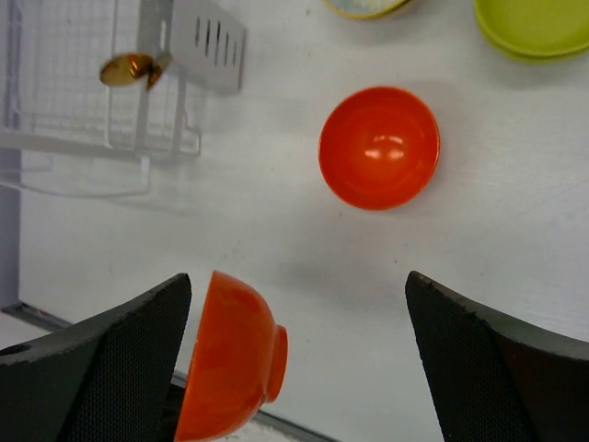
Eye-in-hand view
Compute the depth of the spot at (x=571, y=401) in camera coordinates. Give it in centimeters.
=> I'd say 5.8cm.
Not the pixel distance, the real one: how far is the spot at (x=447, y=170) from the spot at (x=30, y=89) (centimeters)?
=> Estimated: 70.9cm.
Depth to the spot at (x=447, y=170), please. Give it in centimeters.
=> It's about 35.6cm away.
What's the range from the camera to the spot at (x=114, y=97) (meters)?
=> The depth is 0.548m.
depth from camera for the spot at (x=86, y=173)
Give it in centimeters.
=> The depth is 59.0cm.
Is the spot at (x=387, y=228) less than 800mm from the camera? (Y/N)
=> Y.
